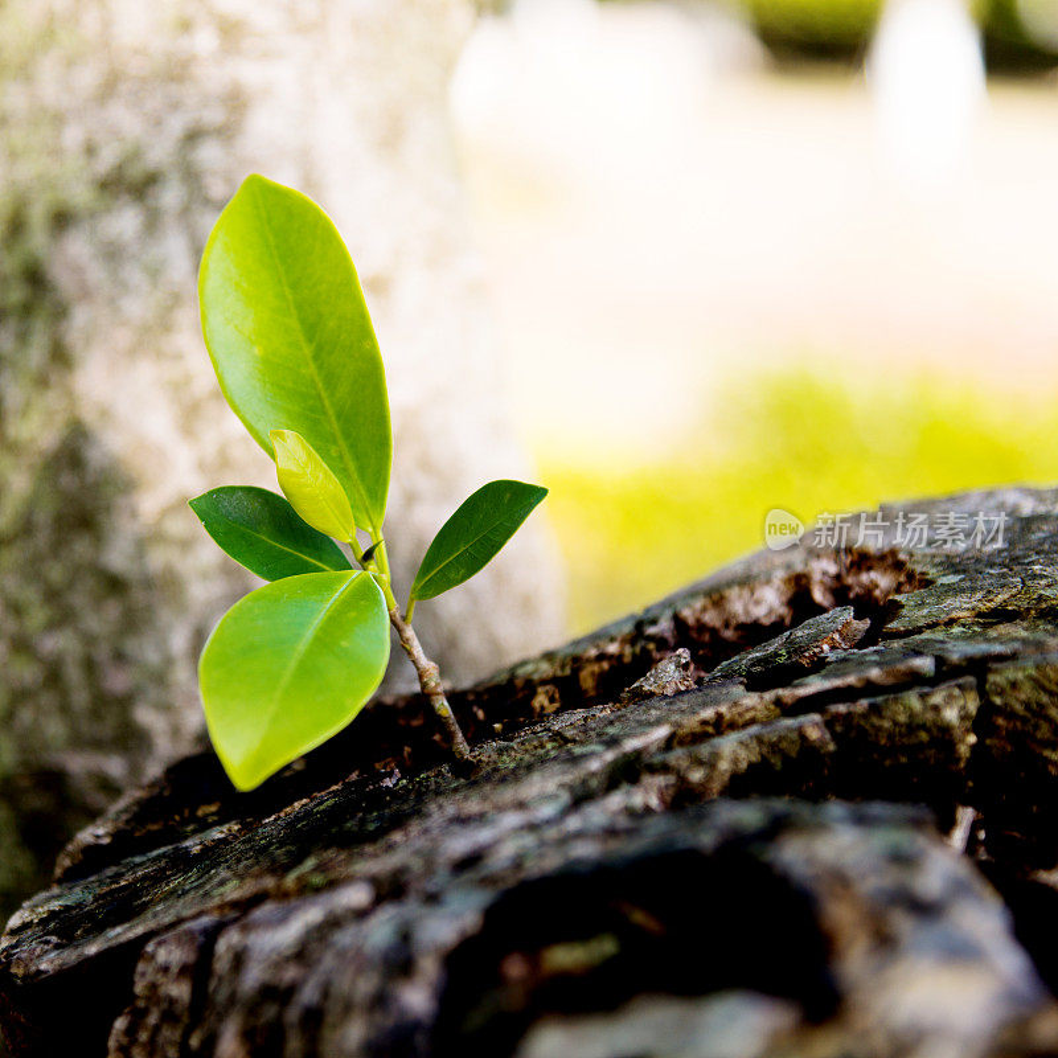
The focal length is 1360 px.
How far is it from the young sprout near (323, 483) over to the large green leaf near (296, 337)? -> Best guess: 28 mm.
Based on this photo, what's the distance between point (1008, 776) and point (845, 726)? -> It's about 30 mm.
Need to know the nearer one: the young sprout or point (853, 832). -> Should be point (853, 832).
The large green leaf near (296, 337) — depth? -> Looks like 250 mm.
